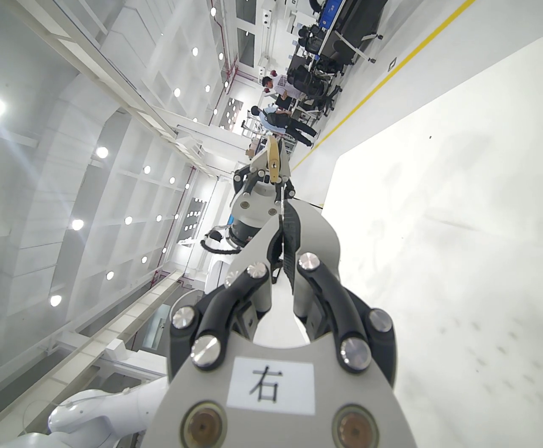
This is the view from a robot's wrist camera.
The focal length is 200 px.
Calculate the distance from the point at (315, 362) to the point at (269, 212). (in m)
Around 0.23 metres.
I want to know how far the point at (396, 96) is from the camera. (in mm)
It's 2058 millimetres away.
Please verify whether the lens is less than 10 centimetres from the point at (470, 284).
no
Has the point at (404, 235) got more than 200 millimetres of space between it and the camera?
yes
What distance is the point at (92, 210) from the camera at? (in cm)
Roughly 433 centimetres.
